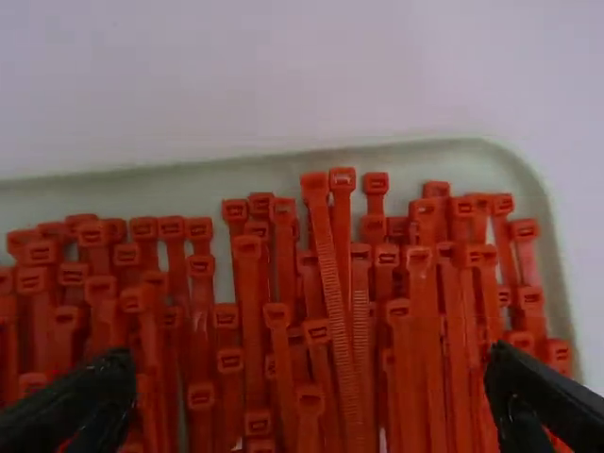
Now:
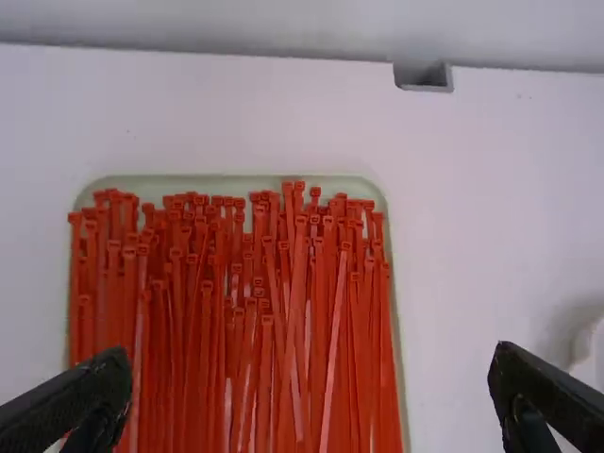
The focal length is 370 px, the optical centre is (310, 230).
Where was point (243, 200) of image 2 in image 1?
[207, 223]
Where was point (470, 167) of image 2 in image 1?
out of view
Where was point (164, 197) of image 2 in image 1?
[11, 236]
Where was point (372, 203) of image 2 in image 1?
[508, 200]
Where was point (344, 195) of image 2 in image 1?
[444, 188]
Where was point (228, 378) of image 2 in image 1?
out of view
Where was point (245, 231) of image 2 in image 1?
[220, 300]
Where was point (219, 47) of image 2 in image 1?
out of view
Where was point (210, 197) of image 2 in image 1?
[128, 223]
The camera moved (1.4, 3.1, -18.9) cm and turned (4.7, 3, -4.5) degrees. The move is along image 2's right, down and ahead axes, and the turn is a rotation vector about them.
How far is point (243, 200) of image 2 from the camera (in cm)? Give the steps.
In image 1: (207, 223)
Lens distortion: small
With the camera's turn undone = (207, 223) rotated by (-4.7, -3, 4.5) degrees = (185, 245)
Parallax in x = 185 - 243 = -58 px
Pixels from centre = 185 - 310 = -125 px
Depth = (focal length * move right - pixels from centre * move ahead) / parallax = (370 * 1.4 - (-125) * (-18.9)) / (-58) = (518 - 2362.5) / (-58) = -1844.5 / (-58) = 31.8 cm
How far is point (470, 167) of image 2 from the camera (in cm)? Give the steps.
In image 1: out of view, so can't triangulate
Estimated depth: about 37.3 cm
